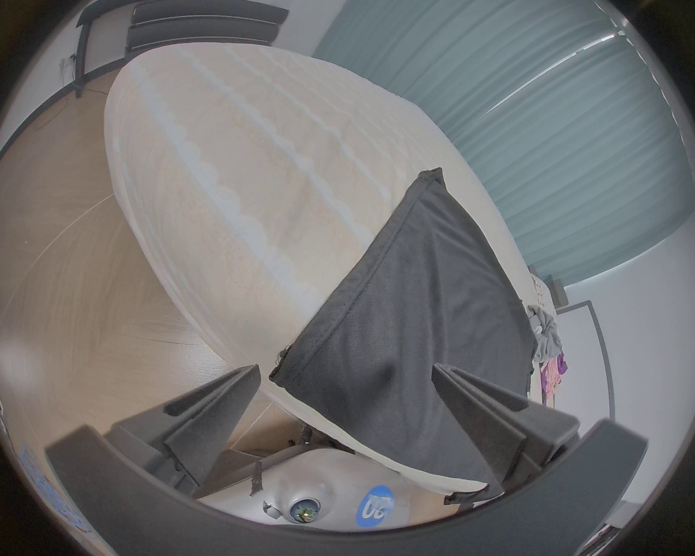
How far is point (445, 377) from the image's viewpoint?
77 millimetres

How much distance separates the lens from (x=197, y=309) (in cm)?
13.1

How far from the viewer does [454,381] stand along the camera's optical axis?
0.071 meters

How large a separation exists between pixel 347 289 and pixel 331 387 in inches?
2.56

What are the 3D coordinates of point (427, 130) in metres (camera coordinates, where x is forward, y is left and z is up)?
(0.595, -0.327, 0.589)

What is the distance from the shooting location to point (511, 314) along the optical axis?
33.5cm

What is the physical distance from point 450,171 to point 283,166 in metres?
0.553

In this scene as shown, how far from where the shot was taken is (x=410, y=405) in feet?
0.414

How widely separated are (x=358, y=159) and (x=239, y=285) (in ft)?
0.620

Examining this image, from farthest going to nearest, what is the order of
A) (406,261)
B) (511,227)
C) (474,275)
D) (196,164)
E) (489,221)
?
(511,227) > (489,221) > (474,275) > (406,261) > (196,164)

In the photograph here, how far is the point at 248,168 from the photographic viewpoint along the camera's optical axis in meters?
0.118

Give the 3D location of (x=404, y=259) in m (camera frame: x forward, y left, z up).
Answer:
(0.173, -0.055, 0.017)

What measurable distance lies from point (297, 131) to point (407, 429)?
28.7 cm

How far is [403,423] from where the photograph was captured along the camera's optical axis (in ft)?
0.390

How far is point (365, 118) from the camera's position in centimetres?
27.0

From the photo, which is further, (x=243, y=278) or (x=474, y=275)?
(x=474, y=275)

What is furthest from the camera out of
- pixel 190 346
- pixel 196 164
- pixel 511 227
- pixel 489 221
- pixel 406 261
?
pixel 511 227

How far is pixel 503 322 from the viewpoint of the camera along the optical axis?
0.944 ft

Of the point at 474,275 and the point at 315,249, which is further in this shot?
the point at 474,275

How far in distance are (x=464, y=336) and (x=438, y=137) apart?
0.920m

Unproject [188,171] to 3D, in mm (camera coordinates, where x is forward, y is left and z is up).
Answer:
(96, 110, 75)

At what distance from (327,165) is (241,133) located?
0.084 m

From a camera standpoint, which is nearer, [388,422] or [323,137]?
[388,422]
